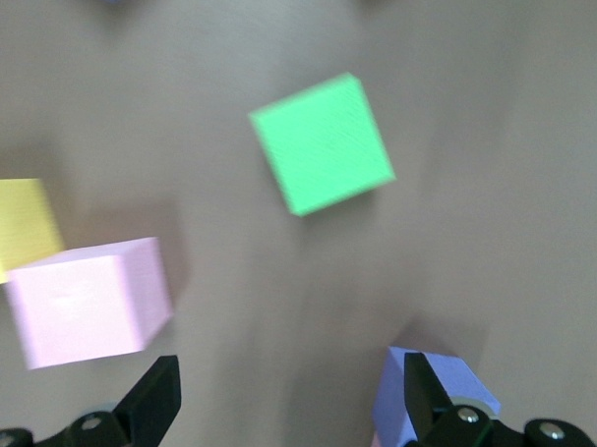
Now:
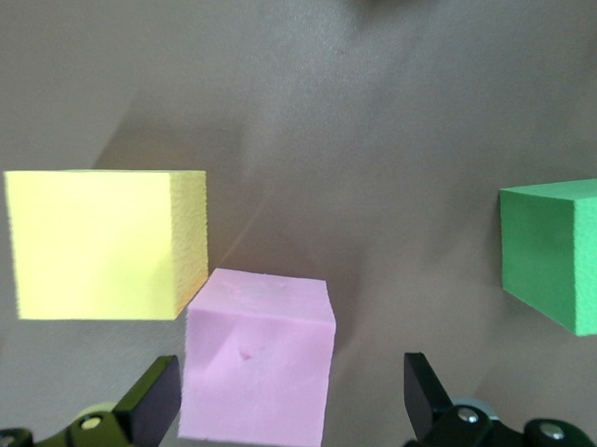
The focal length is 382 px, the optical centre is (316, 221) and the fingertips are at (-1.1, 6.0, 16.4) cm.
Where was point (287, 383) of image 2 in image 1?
[95, 309]
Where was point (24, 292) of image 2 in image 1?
out of view
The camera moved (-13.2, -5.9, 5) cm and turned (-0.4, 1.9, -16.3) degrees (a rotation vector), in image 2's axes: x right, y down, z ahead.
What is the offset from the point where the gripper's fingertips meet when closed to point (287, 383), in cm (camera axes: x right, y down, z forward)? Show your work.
In image 1: (95, 309)
Lens distortion: small
With the camera's turn undone = (95, 309) rotated by (0.4, -1.9, 16.3) degrees = (62, 239)
Disparity in x = 62 - 287 = -225 px
Pixels from centre = 62 - 316 = -254 px
Depth = (focal length × move right - pixels from centre × move ahead) / disparity = (382 × (-13.2) - (-254) × 5) / (-225) = (-5042.4 - (-1270)) / (-225) = -3772.4 / (-225) = 16.8 cm
Right of the camera = (x - centre x) × depth / focal length = (287 - 316) × 16.8 / 382 = -1.3 cm
Down from the camera = (y - centre y) × depth / focal length = (383 - 221) × 16.8 / 382 = 7.1 cm
Offset = (right, down, depth) - fingertips = (-1.3, 7.1, 16.8) - (-1.1, 6.0, 16.4) = (-0.2, 1.1, 0.4) cm
Is that point where the fingertips would close? maybe
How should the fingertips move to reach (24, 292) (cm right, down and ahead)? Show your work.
In image 1: out of view, so can't triangulate
Estimated depth ≈ 14.9 cm
Right of the camera ≈ -11.6 cm
Down from the camera ≈ 2.8 cm
Offset = (right, down, depth) - fingertips = (-11.6, 2.8, 14.9) - (-1.1, 6.0, 16.4) = (-10.5, -3.2, -1.5) cm
Is that point where the fingertips would close? no
